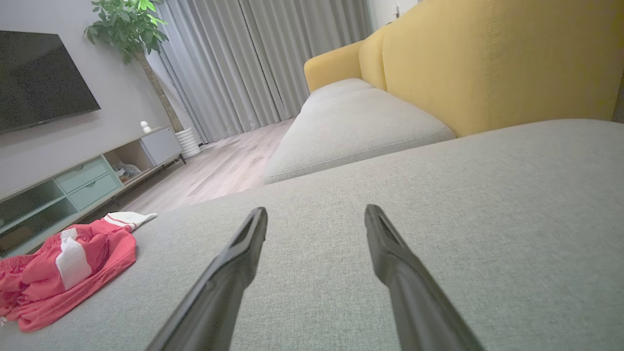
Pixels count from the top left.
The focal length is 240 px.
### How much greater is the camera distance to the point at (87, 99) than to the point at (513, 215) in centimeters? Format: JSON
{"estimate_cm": 202.4}

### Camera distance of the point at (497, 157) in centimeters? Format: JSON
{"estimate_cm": 33.3}

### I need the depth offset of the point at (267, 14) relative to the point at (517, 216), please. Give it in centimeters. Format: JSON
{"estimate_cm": 296.4}

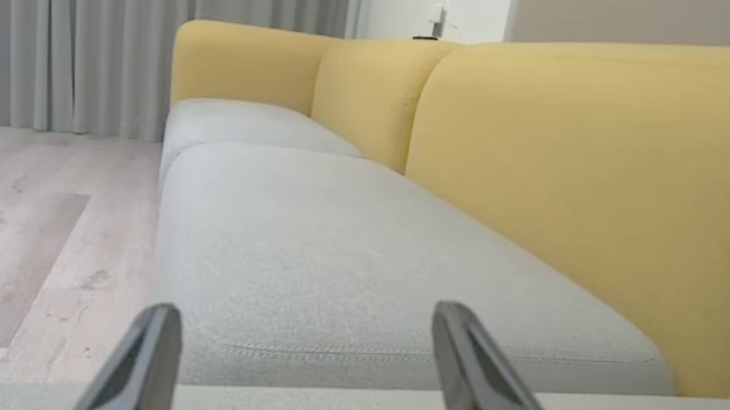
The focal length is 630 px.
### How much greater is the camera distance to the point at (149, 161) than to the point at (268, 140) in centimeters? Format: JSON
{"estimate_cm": 131.6}

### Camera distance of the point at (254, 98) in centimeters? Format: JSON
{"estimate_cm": 283.3}

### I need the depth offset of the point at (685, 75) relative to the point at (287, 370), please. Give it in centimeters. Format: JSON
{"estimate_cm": 31.0}

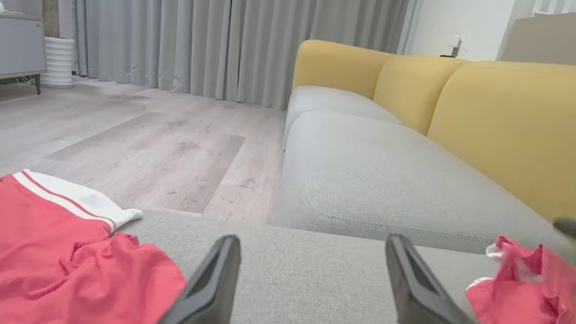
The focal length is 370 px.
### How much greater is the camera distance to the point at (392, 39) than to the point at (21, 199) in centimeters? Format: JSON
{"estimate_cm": 330.9}

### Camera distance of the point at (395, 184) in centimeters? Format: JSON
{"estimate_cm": 72.5}

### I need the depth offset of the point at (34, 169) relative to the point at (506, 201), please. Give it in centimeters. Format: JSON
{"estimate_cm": 70.5}

